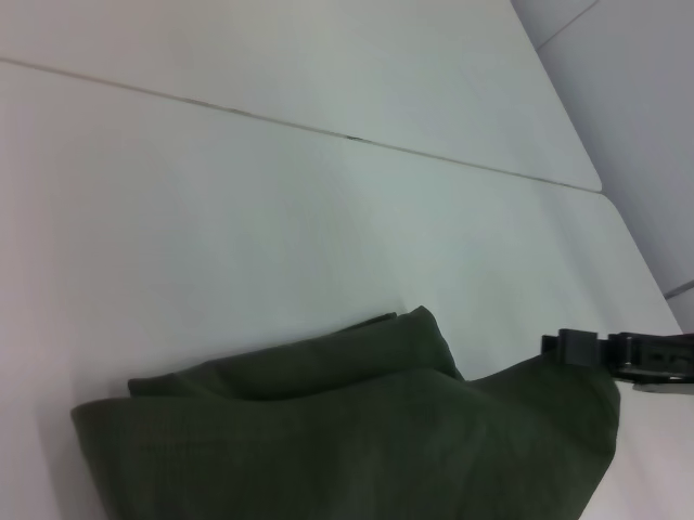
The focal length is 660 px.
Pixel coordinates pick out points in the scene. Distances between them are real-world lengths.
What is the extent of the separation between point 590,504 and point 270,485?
11.35 inches

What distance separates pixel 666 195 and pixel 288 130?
0.558 meters

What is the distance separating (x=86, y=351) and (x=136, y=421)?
1.55 inches

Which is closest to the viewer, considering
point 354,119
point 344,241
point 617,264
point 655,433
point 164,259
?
point 164,259

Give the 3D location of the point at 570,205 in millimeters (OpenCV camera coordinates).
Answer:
(251, -64, 724)

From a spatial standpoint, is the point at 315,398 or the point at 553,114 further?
the point at 553,114

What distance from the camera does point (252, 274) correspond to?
36.0 centimetres

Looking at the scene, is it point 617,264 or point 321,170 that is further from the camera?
point 617,264

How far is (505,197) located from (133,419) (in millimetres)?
451

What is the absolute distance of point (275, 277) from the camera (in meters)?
0.371

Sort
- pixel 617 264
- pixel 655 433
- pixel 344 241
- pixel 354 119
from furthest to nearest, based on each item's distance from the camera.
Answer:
pixel 617 264
pixel 655 433
pixel 354 119
pixel 344 241

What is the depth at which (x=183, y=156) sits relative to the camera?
14.50 inches

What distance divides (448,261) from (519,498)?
0.185 metres

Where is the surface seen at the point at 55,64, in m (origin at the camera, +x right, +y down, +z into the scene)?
(-0.144, -0.102, 0.339)

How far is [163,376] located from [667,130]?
0.726 meters

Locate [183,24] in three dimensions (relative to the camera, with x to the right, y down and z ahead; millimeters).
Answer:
(-99, -152, 422)

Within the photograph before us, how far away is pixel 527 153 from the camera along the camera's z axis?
0.713 metres

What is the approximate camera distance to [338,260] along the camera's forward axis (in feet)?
1.360

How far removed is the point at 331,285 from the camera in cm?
39.8

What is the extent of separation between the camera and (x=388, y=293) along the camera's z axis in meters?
0.433

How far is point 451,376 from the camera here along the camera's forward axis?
1.364ft

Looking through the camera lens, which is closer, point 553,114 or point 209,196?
point 209,196

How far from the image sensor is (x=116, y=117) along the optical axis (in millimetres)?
349
